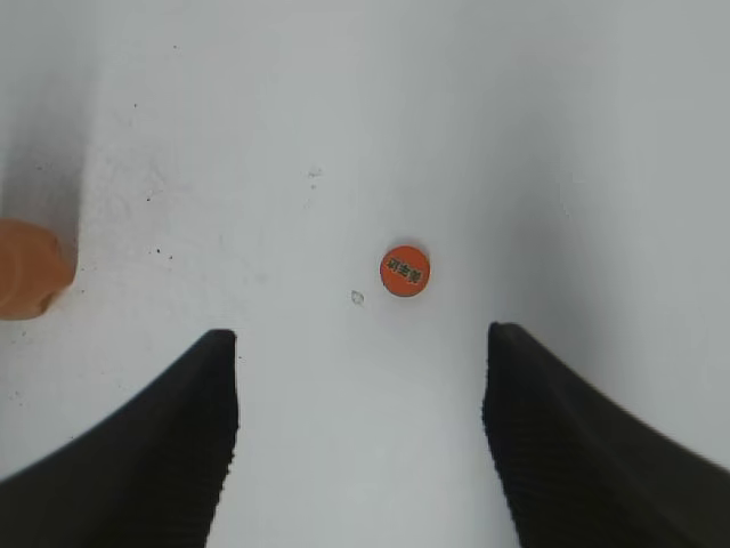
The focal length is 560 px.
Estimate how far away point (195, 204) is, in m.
0.353
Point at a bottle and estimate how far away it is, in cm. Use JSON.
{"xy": [30, 268], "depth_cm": 32.3}
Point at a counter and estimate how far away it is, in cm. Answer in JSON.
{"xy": [343, 113], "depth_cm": 34.7}
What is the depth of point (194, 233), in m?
0.351
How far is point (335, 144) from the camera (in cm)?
34.5
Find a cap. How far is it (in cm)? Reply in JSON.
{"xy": [405, 268], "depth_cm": 31.5}
